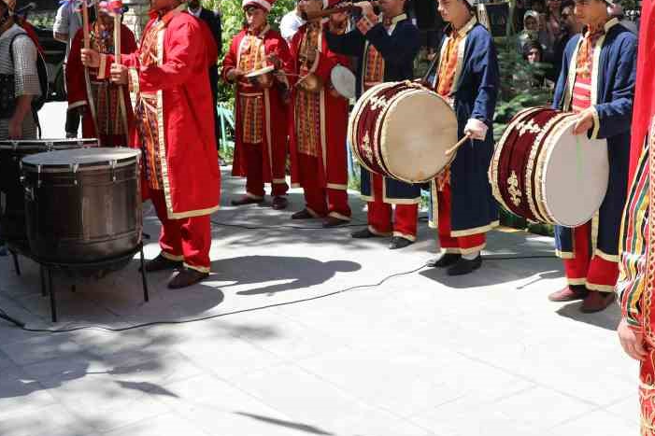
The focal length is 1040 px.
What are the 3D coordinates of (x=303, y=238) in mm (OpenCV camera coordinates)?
(-201, 160, 8668)

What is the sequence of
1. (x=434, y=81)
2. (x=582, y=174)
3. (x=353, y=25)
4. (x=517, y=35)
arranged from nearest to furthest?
(x=582, y=174)
(x=434, y=81)
(x=353, y=25)
(x=517, y=35)

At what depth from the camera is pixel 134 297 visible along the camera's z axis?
7.15 meters

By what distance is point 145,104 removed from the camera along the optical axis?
282 inches

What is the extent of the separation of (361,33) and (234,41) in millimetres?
1630

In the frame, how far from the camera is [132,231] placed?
6.70m

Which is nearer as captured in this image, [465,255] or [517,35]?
[465,255]

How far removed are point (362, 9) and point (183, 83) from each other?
214 cm

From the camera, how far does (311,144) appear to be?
29.9 ft

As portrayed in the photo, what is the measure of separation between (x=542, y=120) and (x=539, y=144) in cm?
26

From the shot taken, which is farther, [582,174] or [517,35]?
[517,35]

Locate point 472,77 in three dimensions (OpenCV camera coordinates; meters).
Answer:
(1.00, -0.98, 7.11)

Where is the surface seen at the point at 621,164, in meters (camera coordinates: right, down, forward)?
(1.82, -0.33, 6.37)

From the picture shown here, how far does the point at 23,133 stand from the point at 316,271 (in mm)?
2839

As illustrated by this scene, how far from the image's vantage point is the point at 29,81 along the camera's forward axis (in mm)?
8266

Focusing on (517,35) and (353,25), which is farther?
(517,35)

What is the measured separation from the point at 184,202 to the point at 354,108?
1345 millimetres

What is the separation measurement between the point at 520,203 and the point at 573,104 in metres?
0.89

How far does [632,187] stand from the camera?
361cm

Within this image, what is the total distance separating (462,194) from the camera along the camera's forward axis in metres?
7.37

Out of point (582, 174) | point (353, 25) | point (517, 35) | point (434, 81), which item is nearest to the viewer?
point (582, 174)

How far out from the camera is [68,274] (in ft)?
22.1

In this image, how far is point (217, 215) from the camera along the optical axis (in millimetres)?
9590
